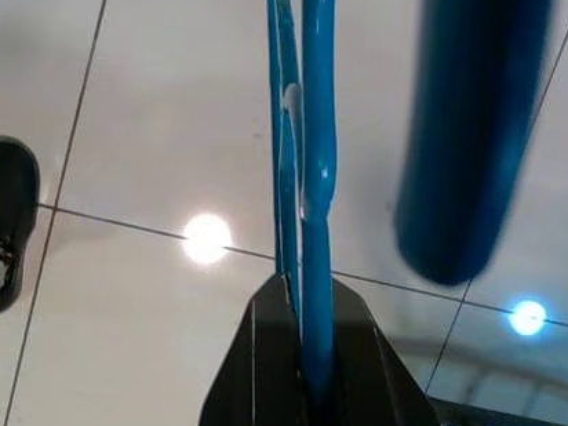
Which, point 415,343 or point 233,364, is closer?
point 233,364

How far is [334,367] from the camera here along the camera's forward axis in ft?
0.24

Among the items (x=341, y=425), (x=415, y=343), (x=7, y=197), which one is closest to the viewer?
(x=341, y=425)

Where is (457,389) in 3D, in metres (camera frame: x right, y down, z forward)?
(0.255, 0.261, 0.834)

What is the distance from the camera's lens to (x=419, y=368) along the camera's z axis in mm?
803

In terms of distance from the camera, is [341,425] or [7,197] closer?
[341,425]

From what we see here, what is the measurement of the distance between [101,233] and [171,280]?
0.337ft

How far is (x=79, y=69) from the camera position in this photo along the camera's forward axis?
0.60m

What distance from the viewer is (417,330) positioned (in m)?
0.78

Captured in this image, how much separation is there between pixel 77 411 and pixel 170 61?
1.462ft

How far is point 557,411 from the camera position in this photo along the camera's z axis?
0.90m

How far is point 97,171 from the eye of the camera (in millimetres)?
628

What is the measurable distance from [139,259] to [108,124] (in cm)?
16.5

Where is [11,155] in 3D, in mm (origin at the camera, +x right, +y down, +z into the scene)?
(-294, -63, 586)

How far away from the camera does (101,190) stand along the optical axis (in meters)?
0.63

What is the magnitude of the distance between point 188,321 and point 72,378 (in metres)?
0.16

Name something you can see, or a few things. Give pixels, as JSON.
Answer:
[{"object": "fat blue bar", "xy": [480, 75]}, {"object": "thin blue hanger", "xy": [301, 142]}]

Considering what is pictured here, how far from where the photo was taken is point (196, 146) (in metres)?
0.65
